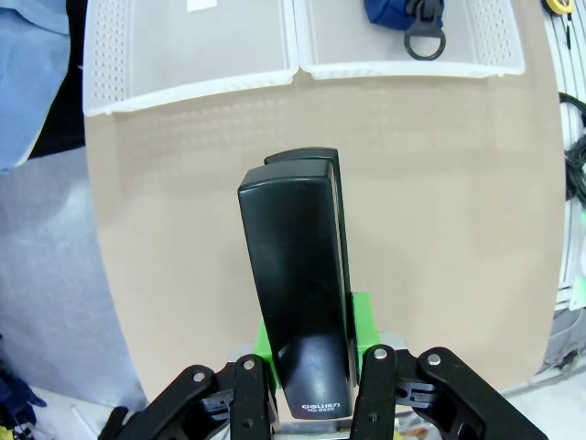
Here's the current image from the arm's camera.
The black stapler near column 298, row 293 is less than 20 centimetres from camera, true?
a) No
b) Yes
b
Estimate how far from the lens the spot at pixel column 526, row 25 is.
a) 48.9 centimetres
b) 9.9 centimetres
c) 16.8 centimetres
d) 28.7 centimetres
d
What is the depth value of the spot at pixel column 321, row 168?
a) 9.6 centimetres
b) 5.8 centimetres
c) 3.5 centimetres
a
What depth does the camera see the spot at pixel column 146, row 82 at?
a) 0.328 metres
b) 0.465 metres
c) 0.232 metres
a
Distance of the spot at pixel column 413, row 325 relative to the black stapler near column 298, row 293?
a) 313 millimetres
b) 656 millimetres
a
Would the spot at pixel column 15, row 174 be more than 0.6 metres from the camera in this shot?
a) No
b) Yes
b
